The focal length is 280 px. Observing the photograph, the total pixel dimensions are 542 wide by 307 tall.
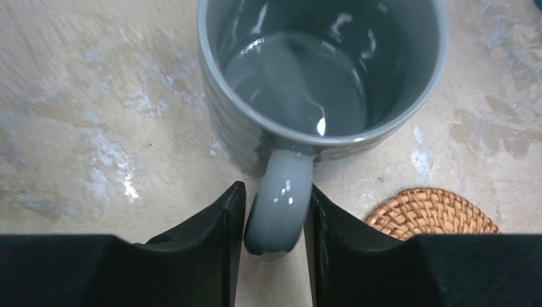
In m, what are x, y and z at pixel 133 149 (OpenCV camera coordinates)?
(-0.086, -0.005, 0.166)

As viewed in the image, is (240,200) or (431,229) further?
(431,229)

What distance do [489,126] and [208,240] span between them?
0.680ft

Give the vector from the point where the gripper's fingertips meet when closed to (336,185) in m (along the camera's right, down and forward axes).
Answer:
(0.039, 0.002, 0.024)

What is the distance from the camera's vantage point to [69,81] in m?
0.170

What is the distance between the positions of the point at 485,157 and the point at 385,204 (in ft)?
0.269

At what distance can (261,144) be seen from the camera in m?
0.109

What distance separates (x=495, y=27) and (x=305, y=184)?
209mm

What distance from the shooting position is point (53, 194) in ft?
0.518

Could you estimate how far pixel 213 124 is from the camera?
16.9 cm

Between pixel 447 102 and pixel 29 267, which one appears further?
pixel 447 102

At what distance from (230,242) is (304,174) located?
3.7 cm

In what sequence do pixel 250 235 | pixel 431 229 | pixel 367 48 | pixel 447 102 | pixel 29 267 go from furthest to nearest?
pixel 447 102, pixel 431 229, pixel 367 48, pixel 250 235, pixel 29 267

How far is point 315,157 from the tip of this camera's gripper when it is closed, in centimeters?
4.6

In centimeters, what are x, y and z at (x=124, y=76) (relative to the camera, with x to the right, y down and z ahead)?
(-9.5, -5.1, 17.3)

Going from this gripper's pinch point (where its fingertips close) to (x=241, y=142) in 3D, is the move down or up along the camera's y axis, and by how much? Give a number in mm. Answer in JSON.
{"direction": "up", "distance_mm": 22}

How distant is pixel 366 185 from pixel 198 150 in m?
0.107

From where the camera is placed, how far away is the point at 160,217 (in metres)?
0.161

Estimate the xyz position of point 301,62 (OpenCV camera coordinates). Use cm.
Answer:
(1.5, -5.7, 16.5)

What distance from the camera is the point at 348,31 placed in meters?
0.150

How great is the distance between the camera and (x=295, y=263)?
0.164 m

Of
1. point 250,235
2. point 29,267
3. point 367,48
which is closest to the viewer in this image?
point 29,267

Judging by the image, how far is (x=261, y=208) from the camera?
105 millimetres

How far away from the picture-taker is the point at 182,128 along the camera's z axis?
0.171 m

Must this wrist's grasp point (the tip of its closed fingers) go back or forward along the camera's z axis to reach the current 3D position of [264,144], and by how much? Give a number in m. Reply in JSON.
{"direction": "back", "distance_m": 0.041}

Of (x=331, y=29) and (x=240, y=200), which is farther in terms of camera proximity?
(x=331, y=29)

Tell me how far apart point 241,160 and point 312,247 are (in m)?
0.070
